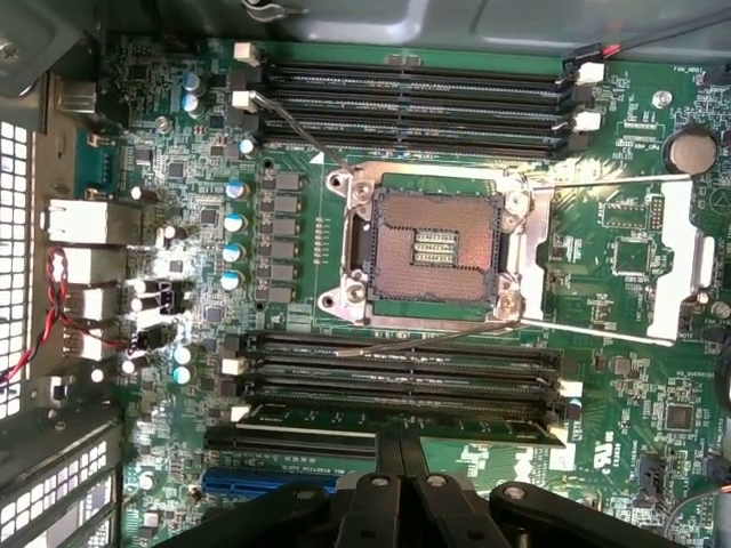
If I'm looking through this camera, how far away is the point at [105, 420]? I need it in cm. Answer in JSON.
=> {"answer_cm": 20.5}
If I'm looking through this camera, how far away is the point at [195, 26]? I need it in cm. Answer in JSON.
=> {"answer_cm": 19.7}
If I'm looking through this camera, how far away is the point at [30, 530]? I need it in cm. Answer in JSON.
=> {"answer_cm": 15.9}
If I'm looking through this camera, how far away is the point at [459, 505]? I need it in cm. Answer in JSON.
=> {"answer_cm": 9.5}
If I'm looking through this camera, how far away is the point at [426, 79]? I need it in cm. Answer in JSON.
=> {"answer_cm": 20.3}
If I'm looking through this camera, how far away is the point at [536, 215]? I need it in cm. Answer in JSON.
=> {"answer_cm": 19.6}
